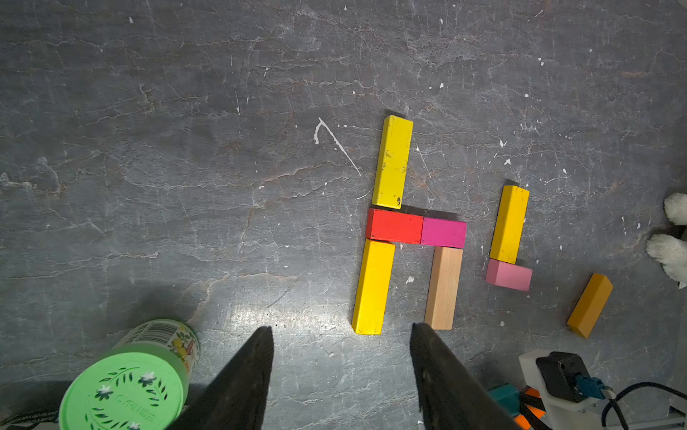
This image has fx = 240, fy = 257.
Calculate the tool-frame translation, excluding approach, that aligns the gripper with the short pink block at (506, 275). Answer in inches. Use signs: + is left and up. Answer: -8.1, -4.7
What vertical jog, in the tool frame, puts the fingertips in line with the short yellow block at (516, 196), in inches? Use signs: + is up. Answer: -1.5
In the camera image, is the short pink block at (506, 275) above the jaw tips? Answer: yes
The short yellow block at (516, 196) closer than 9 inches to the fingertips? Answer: no
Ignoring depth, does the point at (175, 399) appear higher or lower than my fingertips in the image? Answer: lower
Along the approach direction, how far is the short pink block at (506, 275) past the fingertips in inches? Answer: 6.6
